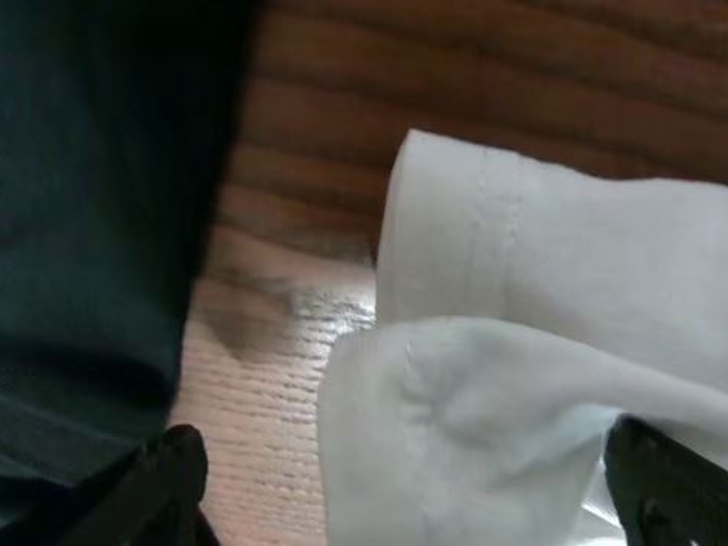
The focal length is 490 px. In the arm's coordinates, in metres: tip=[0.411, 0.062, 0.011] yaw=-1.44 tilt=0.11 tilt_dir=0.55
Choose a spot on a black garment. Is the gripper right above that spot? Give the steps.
Black garment: at (78, 88)
Where the gripper would land: (404, 415)
Offset right in the image: about -0.060 m
Offset up in the image: about 0.064 m
Image right, in the arm's axes = (cos(yaw), sin(yaw)) = (cos(-1.44), sin(-1.44)) = (0.130, -0.991)
Image up, in the arm's axes = (-sin(yaw), cos(yaw)) = (0.991, 0.130)
Move = offset right * image right + offset up * image up = -0.060 * (0.130, -0.991) + 0.064 * (0.991, 0.130) = (0.056, 0.068) m
New position = tip + move = (0.411, 0.062) + (0.056, 0.068) = (0.467, 0.130) m
Distance to move = sqrt(0.056^2 + 0.068^2) = 0.088 m
Lined up (within 0.02 m)? 0.088 >= 0.02, so no
